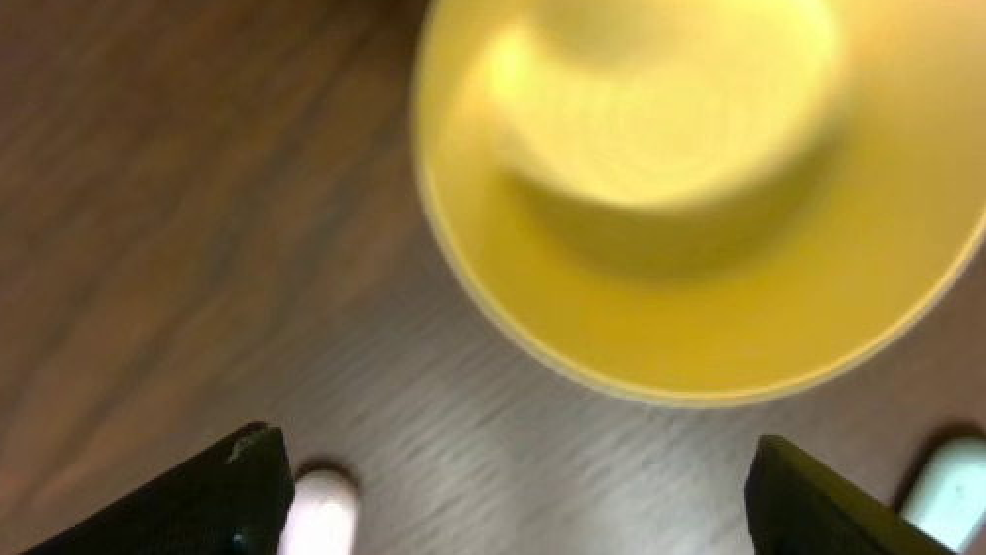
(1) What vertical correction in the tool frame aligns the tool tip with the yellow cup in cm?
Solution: up: 4.5
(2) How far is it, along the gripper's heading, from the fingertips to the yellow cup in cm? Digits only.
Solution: 10.3
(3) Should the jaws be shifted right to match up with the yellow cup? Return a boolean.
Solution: true
